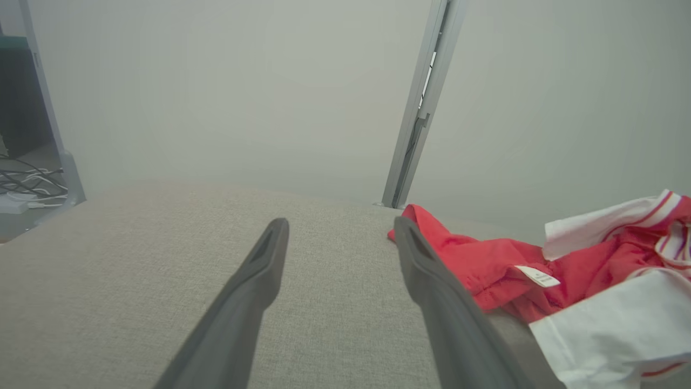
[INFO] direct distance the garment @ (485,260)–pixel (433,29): 520 mm
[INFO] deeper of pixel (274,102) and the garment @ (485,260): pixel (274,102)
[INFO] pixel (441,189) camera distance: 728 mm
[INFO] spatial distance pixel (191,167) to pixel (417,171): 612 mm
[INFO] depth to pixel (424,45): 578 mm
